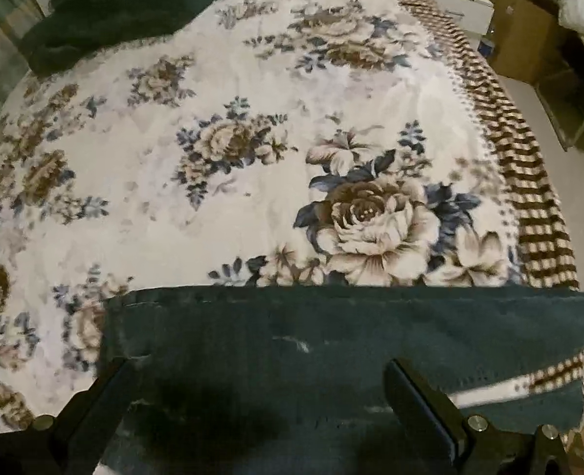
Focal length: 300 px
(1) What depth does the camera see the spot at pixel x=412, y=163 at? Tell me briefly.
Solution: It's roughly 44.7cm from the lens.
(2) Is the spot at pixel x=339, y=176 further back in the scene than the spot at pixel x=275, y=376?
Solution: Yes
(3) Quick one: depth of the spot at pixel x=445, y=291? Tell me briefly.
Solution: Close to 36.4cm.
